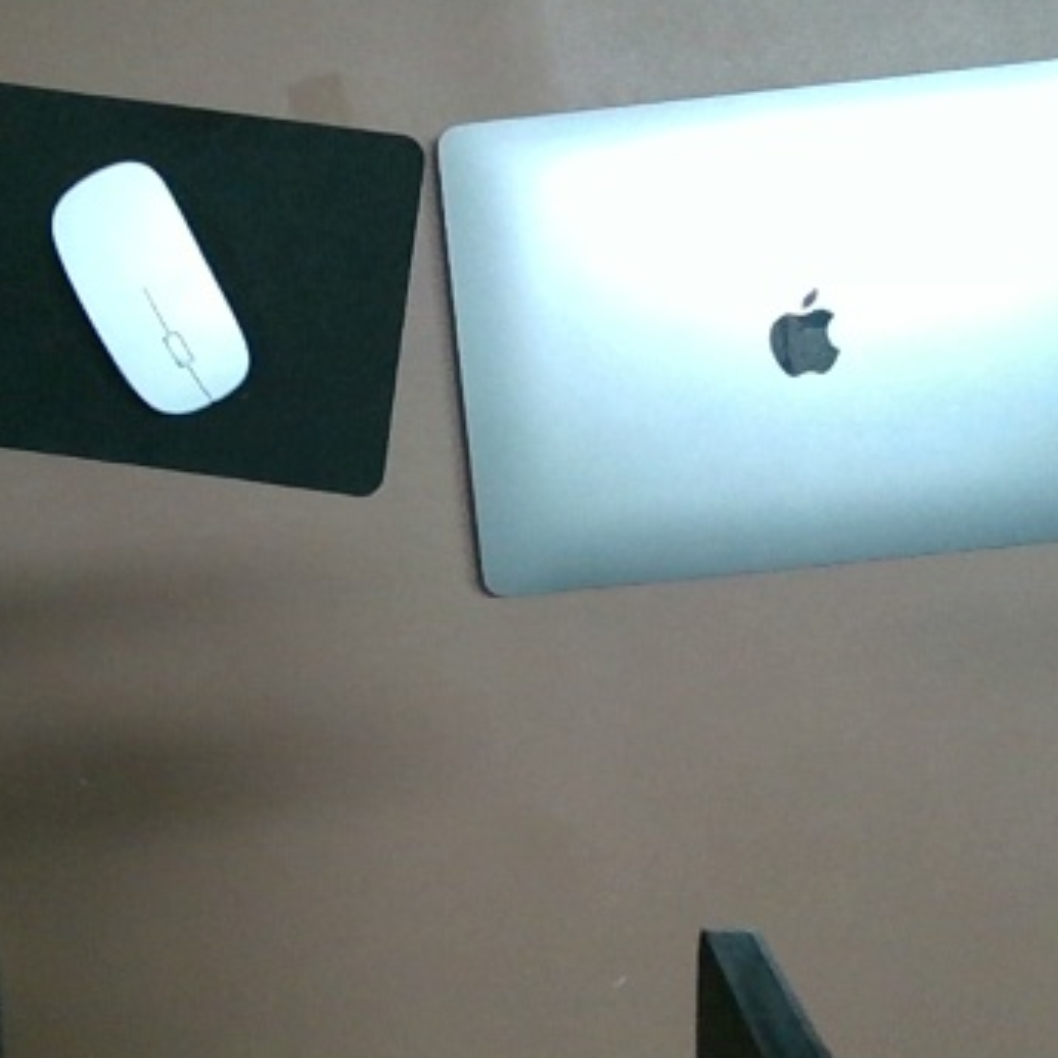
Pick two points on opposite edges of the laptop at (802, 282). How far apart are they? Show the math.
True size: about 21.1 cm
Edges: (782, 88), (832, 561)
Size in pixels = sqrt((832 - 782)^2 + (561 - 88)^2) = 476 px
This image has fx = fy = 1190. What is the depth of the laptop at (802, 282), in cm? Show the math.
Distance = focal length * true size / size in pixels = 1190 * 21.1 / 476 = 52.8 cm
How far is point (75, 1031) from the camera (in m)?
0.592
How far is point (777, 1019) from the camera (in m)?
0.125
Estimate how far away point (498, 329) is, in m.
0.532
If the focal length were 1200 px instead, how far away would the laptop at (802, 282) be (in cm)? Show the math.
Distance = focal length * true size / size in pixels = 1200 * 21.1 / 476 = 53.2 cm
